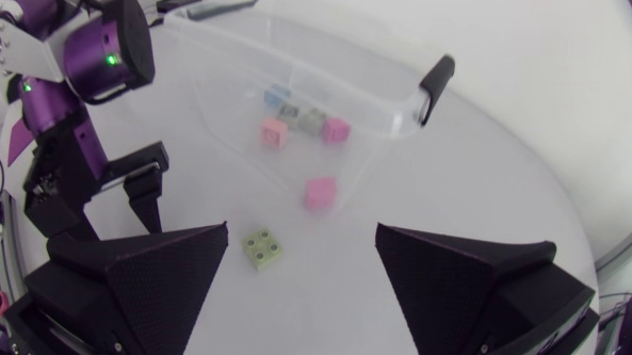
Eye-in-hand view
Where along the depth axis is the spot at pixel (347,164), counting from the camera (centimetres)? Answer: ~19.3cm
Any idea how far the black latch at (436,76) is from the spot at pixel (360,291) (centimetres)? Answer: ~21.1cm
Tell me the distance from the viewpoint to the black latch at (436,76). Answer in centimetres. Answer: ~14.8cm
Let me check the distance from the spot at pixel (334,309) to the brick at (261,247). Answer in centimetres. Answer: ~9.5cm
